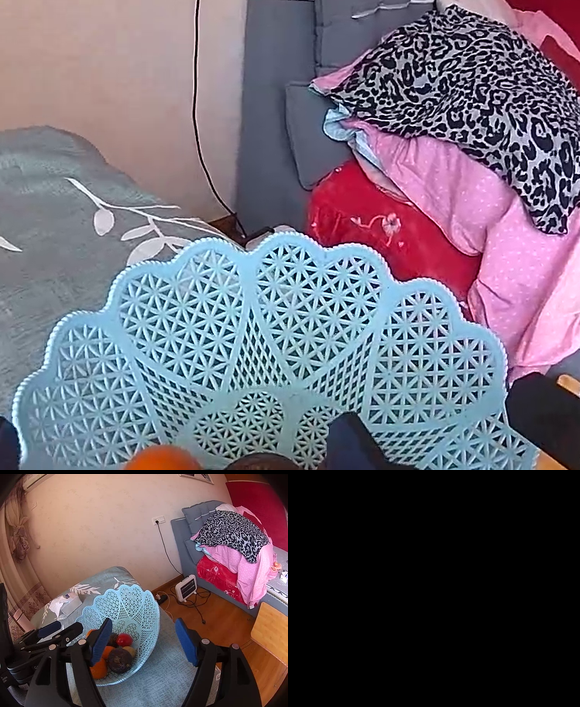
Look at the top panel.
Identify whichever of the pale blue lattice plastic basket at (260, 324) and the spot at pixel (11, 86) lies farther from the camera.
The spot at pixel (11, 86).
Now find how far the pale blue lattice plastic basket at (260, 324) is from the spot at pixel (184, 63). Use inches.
48.2 inches.
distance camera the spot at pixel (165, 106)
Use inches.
52.1 inches.
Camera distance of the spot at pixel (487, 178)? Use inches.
43.0 inches.
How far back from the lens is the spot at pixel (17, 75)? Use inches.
37.0 inches.
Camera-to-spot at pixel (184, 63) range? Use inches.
51.5 inches.
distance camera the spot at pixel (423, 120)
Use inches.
49.4 inches.
